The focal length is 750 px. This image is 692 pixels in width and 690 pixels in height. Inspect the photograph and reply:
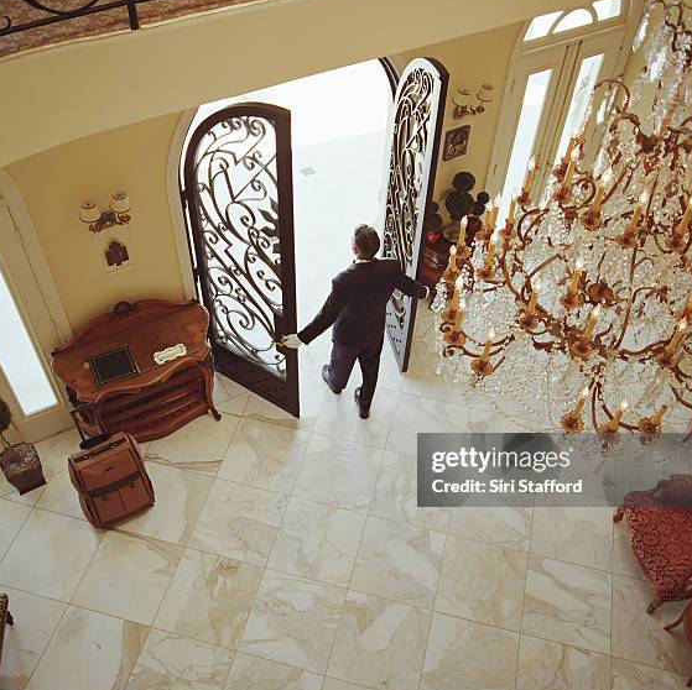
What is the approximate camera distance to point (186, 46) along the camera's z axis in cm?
320

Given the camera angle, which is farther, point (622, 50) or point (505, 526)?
point (622, 50)

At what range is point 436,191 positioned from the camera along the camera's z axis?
6.96 metres

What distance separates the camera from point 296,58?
350 cm

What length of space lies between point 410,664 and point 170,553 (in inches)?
74.4

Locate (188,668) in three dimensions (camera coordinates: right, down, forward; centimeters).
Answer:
(-104, 213, 492)

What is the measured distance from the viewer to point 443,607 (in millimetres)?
5292

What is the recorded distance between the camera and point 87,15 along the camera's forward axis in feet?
10.3

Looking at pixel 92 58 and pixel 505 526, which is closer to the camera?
pixel 92 58

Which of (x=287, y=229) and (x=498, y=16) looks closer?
(x=498, y=16)

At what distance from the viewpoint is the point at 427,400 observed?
658 cm

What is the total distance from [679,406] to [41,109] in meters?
5.70

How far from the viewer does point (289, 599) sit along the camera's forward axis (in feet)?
17.3

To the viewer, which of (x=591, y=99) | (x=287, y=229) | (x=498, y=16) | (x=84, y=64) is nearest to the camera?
(x=84, y=64)

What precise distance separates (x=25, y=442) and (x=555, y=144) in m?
5.60

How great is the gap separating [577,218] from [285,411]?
3335 millimetres

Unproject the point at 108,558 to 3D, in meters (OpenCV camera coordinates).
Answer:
(-1.72, 1.55, 5.42)

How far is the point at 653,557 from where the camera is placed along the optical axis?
5.07 m

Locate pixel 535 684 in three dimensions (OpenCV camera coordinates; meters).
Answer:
(1.26, 2.26, 4.97)

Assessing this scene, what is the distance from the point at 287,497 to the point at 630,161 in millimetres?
3475

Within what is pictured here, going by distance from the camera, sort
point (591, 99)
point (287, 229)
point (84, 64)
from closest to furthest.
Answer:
point (84, 64) → point (287, 229) → point (591, 99)

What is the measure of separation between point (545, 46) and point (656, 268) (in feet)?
10.4

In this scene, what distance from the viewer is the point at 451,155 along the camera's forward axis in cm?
670
